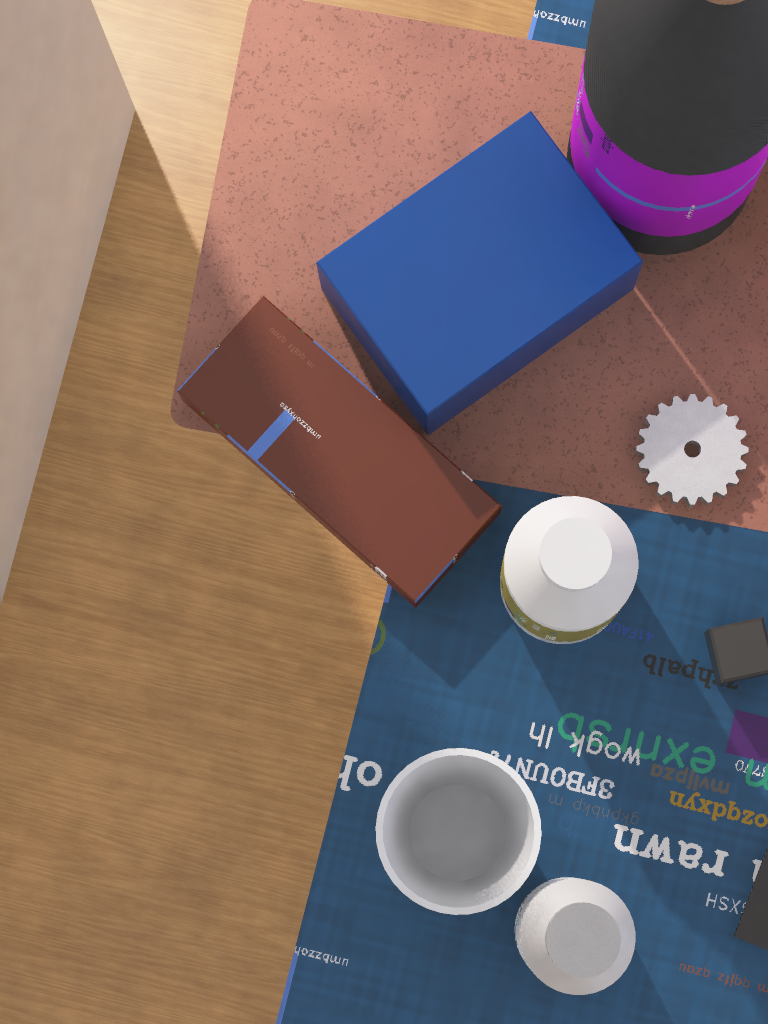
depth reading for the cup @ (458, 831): 1.3m
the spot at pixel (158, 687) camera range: 2.0m
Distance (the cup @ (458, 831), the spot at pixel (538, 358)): 0.2m
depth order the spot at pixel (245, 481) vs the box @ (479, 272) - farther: the spot at pixel (245, 481)
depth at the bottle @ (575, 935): 1.1m
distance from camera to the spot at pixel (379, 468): 1.3m
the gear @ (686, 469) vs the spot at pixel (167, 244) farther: the spot at pixel (167, 244)
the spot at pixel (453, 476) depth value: 1.3m
